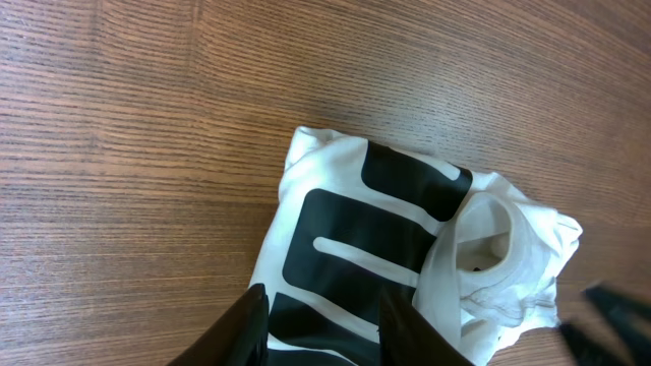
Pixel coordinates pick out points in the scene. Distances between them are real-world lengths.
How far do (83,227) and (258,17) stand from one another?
129 millimetres

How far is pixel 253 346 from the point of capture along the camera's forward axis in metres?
0.078

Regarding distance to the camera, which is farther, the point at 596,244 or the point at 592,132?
the point at 596,244

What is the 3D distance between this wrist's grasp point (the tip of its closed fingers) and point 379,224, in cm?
7.0

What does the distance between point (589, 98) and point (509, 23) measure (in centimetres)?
11.3

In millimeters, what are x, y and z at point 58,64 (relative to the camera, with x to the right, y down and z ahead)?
(-109, -49, 133)

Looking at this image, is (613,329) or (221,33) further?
(613,329)

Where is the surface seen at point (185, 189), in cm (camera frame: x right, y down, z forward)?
(-7.1, 0.3, 16.6)

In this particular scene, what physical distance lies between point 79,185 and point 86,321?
0.239ft

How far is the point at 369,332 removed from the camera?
16.2 centimetres

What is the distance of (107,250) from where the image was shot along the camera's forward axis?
0.527 ft

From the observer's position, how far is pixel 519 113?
23.8 cm

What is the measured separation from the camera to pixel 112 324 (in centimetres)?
17.2

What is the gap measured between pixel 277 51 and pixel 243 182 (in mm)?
69

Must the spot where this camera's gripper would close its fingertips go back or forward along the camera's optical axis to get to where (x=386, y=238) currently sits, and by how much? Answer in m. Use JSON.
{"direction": "forward", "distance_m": 0.065}

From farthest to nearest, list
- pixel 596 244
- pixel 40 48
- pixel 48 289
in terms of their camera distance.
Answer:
1. pixel 596 244
2. pixel 48 289
3. pixel 40 48

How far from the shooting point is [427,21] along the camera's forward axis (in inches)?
7.42

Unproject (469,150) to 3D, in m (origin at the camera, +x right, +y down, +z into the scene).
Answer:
(0.100, -0.023, 0.230)

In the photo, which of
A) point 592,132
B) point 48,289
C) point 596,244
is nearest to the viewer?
point 48,289

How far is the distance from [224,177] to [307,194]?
0.049 m

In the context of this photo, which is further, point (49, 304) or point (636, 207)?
point (636, 207)

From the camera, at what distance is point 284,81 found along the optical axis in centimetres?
16.9

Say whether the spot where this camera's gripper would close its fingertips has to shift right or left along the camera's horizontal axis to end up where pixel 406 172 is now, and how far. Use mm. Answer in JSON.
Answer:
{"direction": "right", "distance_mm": 39}

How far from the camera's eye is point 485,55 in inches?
8.32

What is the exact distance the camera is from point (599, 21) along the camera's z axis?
24.1 centimetres

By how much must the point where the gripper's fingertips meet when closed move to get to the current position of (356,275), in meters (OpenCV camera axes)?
(0.016, 0.010, 0.065)

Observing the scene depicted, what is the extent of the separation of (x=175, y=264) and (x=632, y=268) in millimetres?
488
